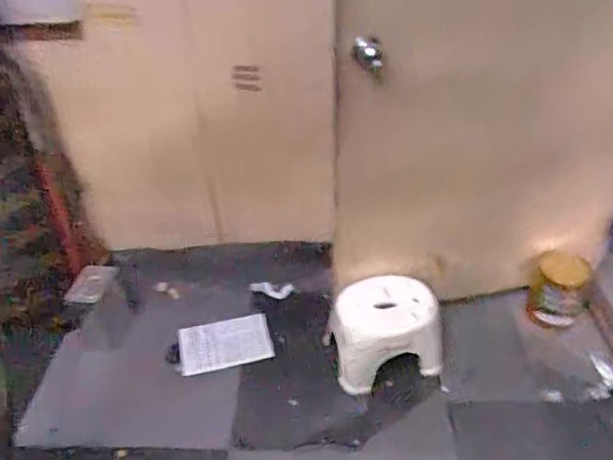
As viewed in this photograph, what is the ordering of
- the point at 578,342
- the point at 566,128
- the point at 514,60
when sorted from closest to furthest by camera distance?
the point at 514,60 → the point at 566,128 → the point at 578,342

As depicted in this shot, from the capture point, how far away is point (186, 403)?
5.330 ft

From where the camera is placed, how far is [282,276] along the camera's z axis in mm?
1914

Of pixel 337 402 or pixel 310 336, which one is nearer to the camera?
pixel 337 402

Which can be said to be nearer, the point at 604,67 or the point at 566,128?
the point at 604,67

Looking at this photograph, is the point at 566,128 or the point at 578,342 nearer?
the point at 566,128

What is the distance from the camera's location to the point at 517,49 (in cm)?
121.4

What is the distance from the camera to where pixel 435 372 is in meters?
1.60

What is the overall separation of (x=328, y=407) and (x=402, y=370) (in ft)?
0.83

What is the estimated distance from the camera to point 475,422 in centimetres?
162.2

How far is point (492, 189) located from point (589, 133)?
31.2cm

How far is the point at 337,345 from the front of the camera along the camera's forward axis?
1586mm

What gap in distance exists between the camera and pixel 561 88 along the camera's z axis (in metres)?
1.40

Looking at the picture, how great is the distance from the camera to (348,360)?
156.4 cm

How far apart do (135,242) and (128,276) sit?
0.498ft

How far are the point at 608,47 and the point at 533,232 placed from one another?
2.139ft

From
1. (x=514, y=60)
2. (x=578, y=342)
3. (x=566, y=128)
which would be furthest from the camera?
(x=578, y=342)

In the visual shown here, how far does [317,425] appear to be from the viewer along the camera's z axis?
63.63 inches

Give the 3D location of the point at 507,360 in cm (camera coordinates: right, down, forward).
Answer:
(64.5, 42.0, 173.1)

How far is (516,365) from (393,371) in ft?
1.46

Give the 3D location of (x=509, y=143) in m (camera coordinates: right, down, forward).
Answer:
(0.574, -0.245, 1.524)

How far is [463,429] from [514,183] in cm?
75.8

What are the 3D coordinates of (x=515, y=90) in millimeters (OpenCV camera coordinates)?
(529, -353, 1363)
